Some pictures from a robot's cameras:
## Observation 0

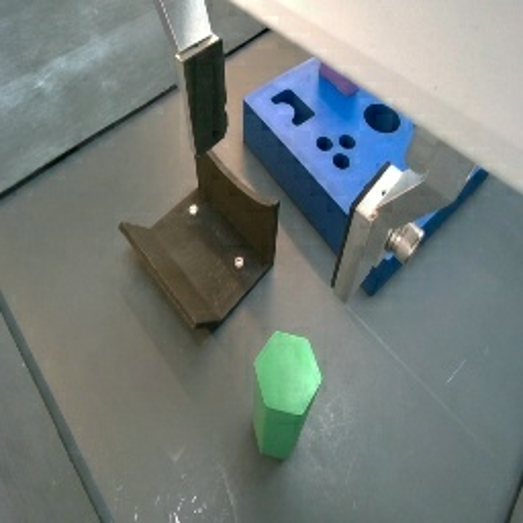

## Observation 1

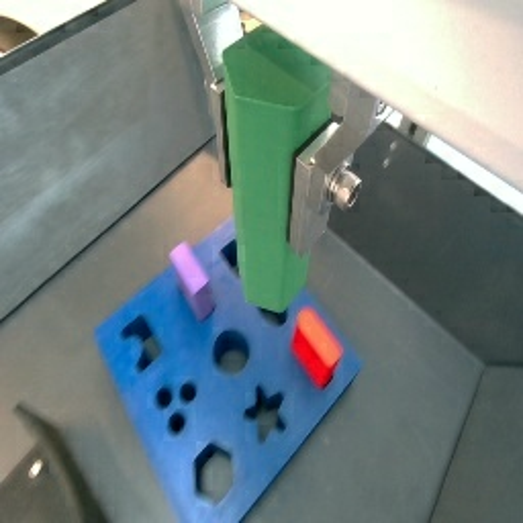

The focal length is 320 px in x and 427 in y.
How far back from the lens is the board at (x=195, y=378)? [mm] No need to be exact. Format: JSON {"value_mm": 358}
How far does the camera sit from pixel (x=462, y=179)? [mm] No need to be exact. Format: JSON {"value_mm": 357}
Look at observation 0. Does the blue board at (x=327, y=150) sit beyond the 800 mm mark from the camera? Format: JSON {"value": false}
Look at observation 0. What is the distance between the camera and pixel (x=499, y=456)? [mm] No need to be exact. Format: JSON {"value_mm": 265}
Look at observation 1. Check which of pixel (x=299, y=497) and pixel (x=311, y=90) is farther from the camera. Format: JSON {"value": "pixel (x=299, y=497)"}
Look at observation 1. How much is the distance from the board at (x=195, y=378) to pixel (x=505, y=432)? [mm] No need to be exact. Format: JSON {"value_mm": 341}
